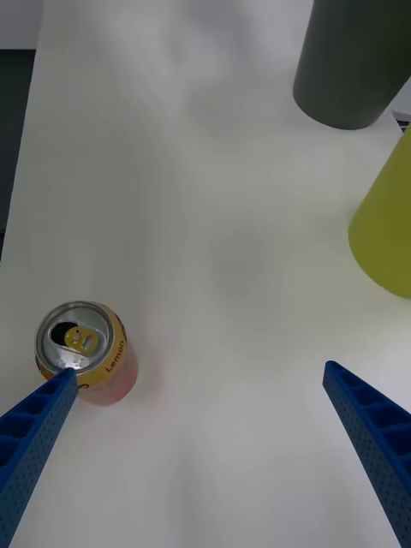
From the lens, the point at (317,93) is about 0.529 m away.
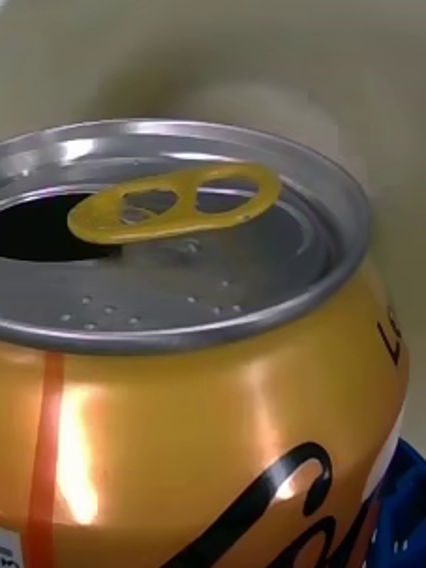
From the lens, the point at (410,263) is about 0.342 m away.
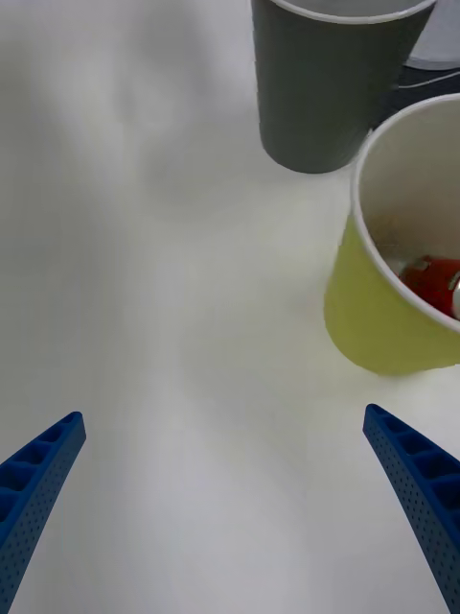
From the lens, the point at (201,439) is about 0.435 m away.
